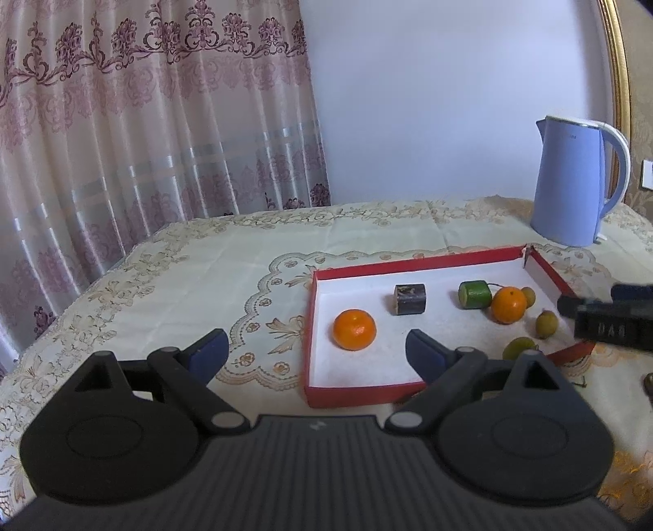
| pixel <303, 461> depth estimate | 4.9 cm |
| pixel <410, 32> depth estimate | 89.1 cm |
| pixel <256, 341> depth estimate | 33.8 cm |
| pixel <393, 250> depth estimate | 48.5 cm |
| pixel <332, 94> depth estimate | 117.9 cm |
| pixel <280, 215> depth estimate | 69.7 cm |
